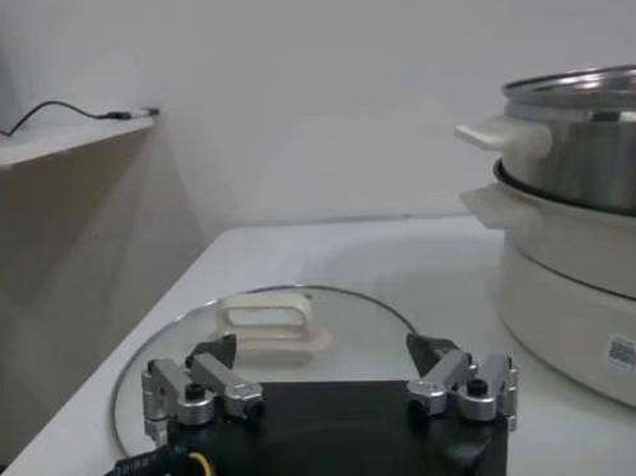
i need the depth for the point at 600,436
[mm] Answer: Roughly 295 millimetres from the viewpoint.
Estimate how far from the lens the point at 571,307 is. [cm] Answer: The camera is 31.5 centimetres from the point at 571,307.
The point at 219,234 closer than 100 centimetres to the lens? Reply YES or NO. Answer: YES
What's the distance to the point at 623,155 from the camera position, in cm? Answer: I'd say 25.7 centimetres.
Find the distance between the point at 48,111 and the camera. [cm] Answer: I'd say 73.5 centimetres.
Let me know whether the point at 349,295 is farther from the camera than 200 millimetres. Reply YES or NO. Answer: YES
